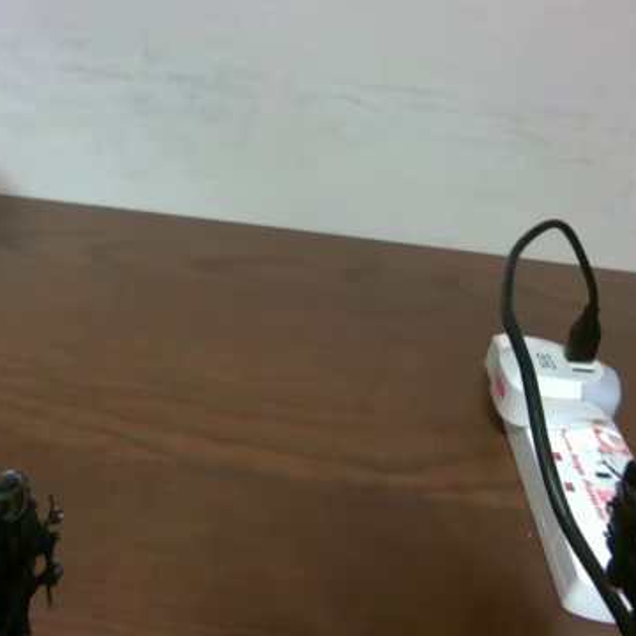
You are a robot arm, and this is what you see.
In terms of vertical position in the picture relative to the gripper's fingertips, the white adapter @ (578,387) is further up.
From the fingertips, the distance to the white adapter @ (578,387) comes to 0.285 m.
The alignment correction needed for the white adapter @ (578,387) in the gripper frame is 0.154 m right and 0.105 m down.
